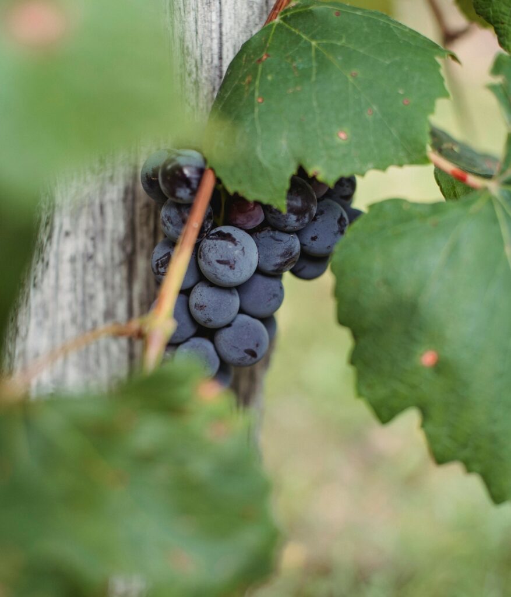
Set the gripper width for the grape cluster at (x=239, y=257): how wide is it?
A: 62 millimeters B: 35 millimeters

A

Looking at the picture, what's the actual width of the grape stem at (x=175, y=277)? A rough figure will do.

4 millimeters.

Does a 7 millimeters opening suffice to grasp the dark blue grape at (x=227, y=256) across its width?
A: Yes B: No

B

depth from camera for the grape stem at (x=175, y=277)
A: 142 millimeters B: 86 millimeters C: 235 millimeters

C

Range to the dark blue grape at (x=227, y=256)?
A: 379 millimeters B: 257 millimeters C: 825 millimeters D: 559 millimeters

B

